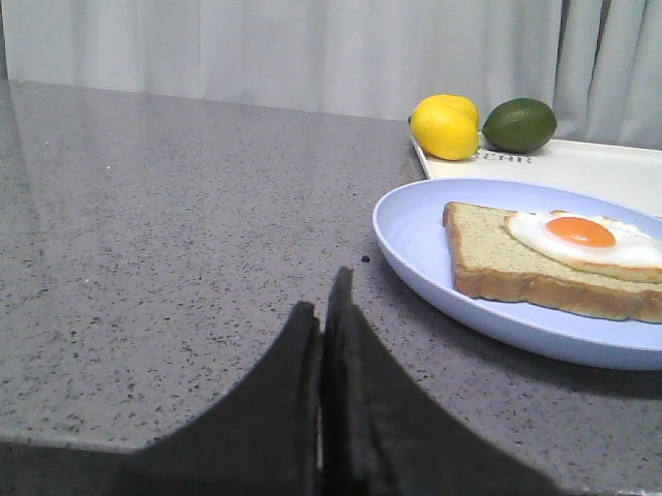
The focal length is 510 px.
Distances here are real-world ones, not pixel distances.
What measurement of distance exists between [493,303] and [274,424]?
24.9 centimetres

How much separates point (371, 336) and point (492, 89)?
2.397 ft

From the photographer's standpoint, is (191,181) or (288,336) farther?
(191,181)

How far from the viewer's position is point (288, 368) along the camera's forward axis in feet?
0.290

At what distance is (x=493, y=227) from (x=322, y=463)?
0.274 meters

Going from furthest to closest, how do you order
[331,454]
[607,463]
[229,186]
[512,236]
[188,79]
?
[188,79] → [229,186] → [512,236] → [607,463] → [331,454]

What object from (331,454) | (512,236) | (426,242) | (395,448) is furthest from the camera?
(426,242)

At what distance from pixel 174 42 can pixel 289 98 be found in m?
0.180

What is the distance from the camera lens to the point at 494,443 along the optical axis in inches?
8.05

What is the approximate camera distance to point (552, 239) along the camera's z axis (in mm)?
317

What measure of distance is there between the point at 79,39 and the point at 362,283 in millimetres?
649

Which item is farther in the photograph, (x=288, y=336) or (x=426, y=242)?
(x=426, y=242)

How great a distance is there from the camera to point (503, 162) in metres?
0.599

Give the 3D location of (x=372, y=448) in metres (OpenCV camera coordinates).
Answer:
(0.005, 0.029, 0.066)

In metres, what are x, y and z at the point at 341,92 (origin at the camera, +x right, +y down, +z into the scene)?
(0.015, -0.200, 0.764)

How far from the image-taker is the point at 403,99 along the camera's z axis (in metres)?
0.767

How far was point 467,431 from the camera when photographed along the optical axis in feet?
0.230

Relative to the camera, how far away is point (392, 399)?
78 millimetres

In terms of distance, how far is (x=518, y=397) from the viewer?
23.2cm

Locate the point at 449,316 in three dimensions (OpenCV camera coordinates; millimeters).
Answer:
(66, 52, 288)

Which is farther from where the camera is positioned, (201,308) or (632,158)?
(632,158)

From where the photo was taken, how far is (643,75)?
73.6 cm

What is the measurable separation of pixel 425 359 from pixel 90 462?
150 mm
